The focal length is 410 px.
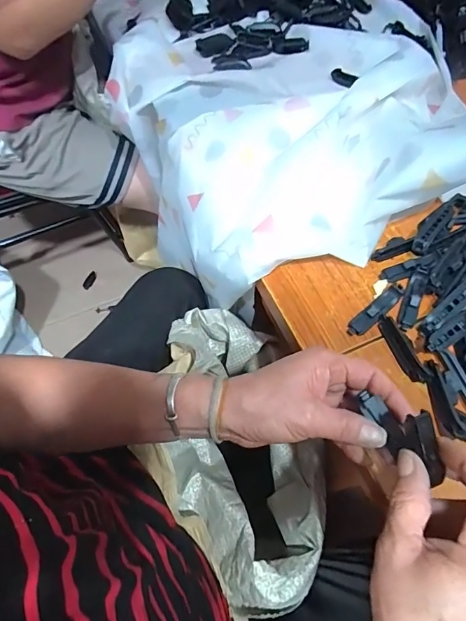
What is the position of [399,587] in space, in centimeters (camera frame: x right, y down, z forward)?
(8.8, 14.6, 21.4)

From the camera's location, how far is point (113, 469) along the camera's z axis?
1.375 feet

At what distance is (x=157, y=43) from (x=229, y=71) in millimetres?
129

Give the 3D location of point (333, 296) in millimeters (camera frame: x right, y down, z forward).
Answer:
(108, -15, 436)

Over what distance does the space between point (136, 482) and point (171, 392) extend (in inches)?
6.86

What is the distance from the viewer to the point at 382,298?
0.425 meters

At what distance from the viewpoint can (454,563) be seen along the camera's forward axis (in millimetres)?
205

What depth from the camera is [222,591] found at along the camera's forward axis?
39.1cm

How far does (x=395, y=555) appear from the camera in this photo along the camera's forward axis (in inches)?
8.83

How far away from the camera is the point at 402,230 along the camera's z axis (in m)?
0.477

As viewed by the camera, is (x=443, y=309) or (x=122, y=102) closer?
(x=443, y=309)

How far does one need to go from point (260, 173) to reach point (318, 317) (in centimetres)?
18.8

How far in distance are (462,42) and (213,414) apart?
668 mm

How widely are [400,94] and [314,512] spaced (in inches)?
21.15

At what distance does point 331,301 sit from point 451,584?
27.4 cm

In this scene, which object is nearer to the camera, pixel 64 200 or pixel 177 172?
pixel 177 172

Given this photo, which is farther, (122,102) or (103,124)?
(103,124)

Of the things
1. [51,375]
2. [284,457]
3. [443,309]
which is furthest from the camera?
[284,457]

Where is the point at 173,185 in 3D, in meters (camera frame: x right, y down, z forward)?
(-0.083, -0.176, 0.572)

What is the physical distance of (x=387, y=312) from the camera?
1.384 feet

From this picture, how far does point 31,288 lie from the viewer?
3.513ft

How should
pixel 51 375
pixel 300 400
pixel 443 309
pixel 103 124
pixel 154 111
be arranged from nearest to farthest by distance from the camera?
pixel 300 400, pixel 51 375, pixel 443 309, pixel 154 111, pixel 103 124

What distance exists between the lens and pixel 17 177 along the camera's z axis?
69.7 cm
